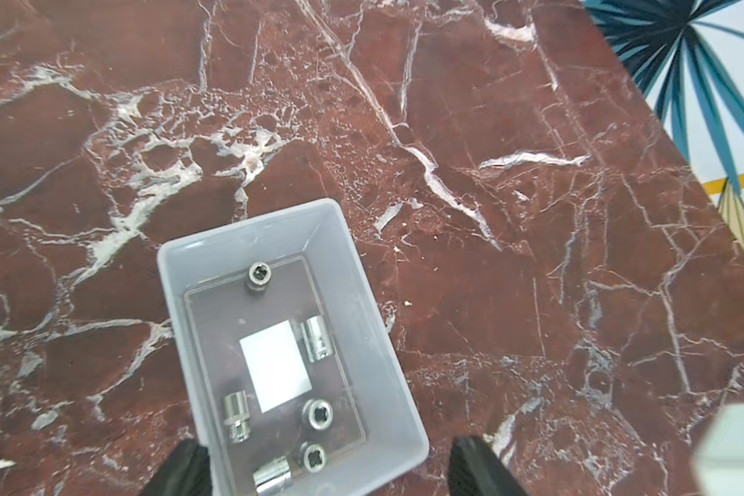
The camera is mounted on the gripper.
Measured against the claw, the storage box located at (365,329) lies right.
The approach depth from the fingertips to the storage box located at (365,329) is about fifteen centimetres.
